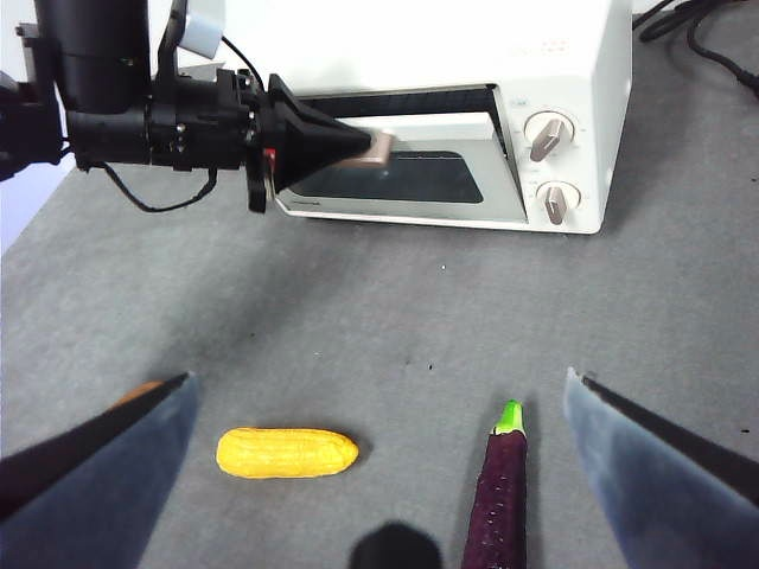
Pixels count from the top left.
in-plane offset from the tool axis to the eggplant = 2.9 in right, 9.0 in down
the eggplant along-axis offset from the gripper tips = 6.4 in
